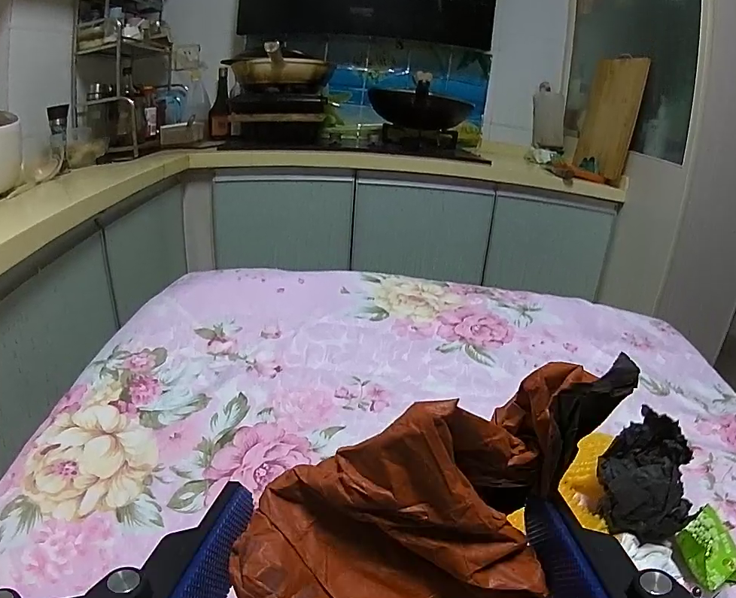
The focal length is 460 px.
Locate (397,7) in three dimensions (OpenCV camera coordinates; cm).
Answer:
(8.7, -99.1, 133.7)

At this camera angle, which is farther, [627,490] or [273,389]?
[273,389]

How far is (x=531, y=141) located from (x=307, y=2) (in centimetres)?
95.4

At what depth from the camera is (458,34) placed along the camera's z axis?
4.540 ft

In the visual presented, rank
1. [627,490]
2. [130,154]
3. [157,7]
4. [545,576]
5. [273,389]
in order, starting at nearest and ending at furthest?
[545,576], [627,490], [273,389], [130,154], [157,7]

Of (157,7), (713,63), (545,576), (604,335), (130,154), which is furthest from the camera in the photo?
(157,7)

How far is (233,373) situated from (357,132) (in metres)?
1.320

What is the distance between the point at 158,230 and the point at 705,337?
1.428 m

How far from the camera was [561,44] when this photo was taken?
4.847 ft

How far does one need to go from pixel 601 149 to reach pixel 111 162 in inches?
53.64

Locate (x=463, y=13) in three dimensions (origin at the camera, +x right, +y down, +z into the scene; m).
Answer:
(0.308, -0.991, 1.349)

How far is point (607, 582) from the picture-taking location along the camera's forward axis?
0.060 meters

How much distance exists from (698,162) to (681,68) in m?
0.263

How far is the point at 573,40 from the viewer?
1.450 metres

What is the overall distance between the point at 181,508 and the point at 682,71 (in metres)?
1.292

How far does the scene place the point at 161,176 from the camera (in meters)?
0.925

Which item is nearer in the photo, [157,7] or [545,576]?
[545,576]

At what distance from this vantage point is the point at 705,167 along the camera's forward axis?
86.1 cm

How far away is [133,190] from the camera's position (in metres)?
0.791

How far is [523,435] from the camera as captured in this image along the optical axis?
93 mm

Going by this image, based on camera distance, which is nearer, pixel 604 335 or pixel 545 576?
pixel 545 576

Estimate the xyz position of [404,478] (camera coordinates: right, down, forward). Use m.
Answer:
(0.007, 0.036, 0.088)

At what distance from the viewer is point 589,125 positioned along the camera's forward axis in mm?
1290
